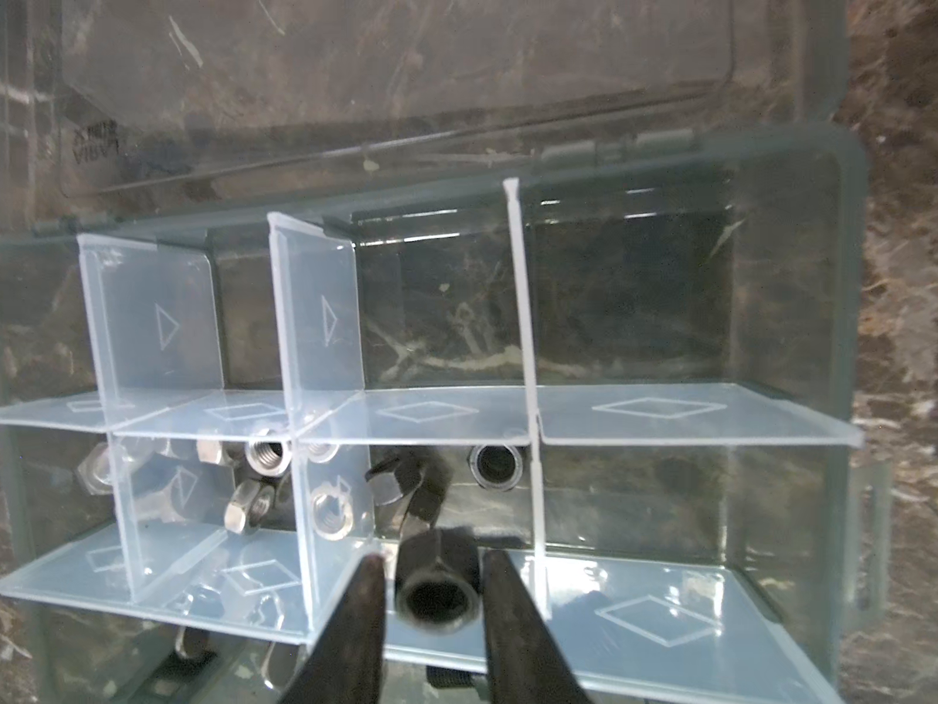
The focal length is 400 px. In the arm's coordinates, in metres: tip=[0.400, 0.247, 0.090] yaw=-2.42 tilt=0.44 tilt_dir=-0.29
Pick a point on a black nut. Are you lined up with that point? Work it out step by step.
Black nut: at (435, 594)
Spot straight below the gripper: (435, 575)
Gap right in the picture ≈ 0.000 m
Gap up in the picture ≈ -0.006 m
Picture right, in the arm's axes = (cos(yaw), sin(yaw)) = (cos(-2.42), sin(-2.42)) = (-0.751, -0.661)
Picture up, in the arm's axes = (-sin(yaw), cos(yaw)) = (0.661, -0.751)
Move = gap right × picture right + gap up × picture up = 0.000 × (-0.751, -0.661) + (-0.006) × (0.661, -0.751) = (-0.004, 0.005) m
Target = tip + move = (0.400, 0.247) + (-0.004, 0.005) = (0.396, 0.252) m
Distance to move = √((-0.004)² + 0.005²) = 0.006 m
Lined up (within 0.02 m)? 0.006 < 0.02, so yes
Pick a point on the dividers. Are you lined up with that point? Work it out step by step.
Dividers: at (528, 366)
Spot straight below the gripper: (435, 575)
Gap right in the picture ≈ 0.020 m
Gap up in the picture ≈ 0.046 m
Picture right, in the arm's axes = (cos(yaw), sin(yaw)) = (cos(-2.42), sin(-2.42)) = (-0.751, -0.661)
Picture up, in the arm's axes = (-sin(yaw), cos(yaw)) = (0.661, -0.751)
Move = gap right × picture right + gap up × picture up = 0.020 × (-0.751, -0.661) + 0.046 × (0.661, -0.751) = (0.015, -0.048) m
Target = tip + move = (0.400, 0.247) + (0.015, -0.048) = (0.415, 0.199) m
Distance to move = √(0.015² + (-0.048)²) = 0.050 m
Lined up (within 0.02 m)? 0.050 ≥ 0.02, so no
